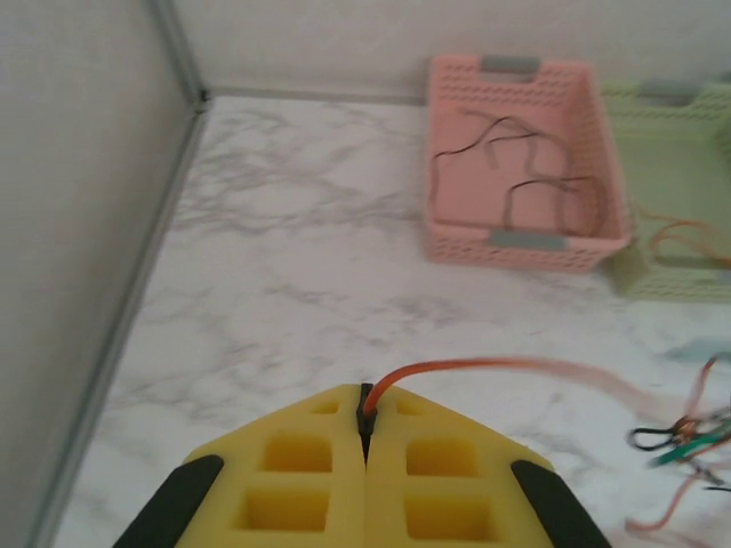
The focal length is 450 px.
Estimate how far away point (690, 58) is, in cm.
60.2
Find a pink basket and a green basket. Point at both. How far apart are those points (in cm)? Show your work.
Pink basket: pixel (562, 222), depth: about 55.3 cm
Green basket: pixel (671, 126), depth: about 61.5 cm
Offset in the image plane: about 23.0 cm
Depth offset = 61.5 - 55.3 = 6.2 cm
Straight-line distance = sqrt(offset in the image plane^2 + depth offset^2) = sqrt(23.0^2 + 6.2^2) = 23.8 cm
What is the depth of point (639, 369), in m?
0.468
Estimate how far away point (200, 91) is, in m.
0.708
